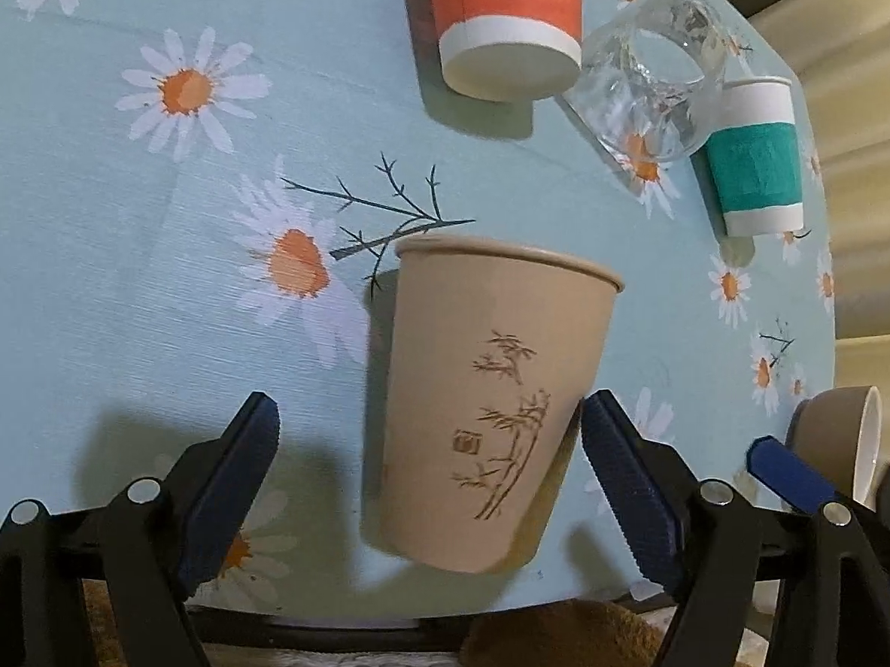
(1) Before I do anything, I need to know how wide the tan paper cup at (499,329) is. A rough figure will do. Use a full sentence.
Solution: Measured across, the tan paper cup at (499,329) comes to 5 cm.
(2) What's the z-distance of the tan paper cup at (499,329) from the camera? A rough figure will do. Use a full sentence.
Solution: The tan paper cup at (499,329) has a depth from the camera of 11 cm.
